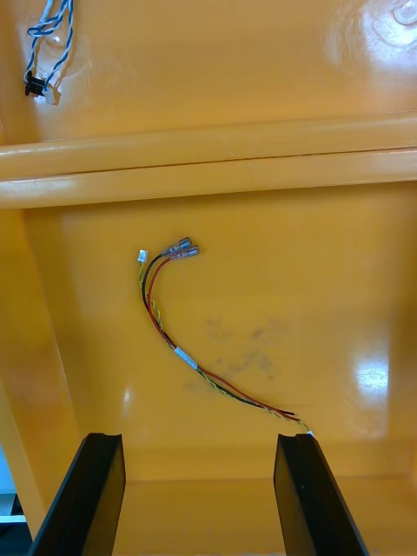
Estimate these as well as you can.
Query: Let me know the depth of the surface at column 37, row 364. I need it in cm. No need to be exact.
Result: It's about 25 cm away.
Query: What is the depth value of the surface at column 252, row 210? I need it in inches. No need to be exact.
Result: Approximately 9 in.
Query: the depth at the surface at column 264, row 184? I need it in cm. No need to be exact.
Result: Looks like 17 cm.
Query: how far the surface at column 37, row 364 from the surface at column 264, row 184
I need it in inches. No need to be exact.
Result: My estimate is 8 in.
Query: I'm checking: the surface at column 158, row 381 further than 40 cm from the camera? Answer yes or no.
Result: no
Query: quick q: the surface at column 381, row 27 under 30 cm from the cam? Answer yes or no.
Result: yes
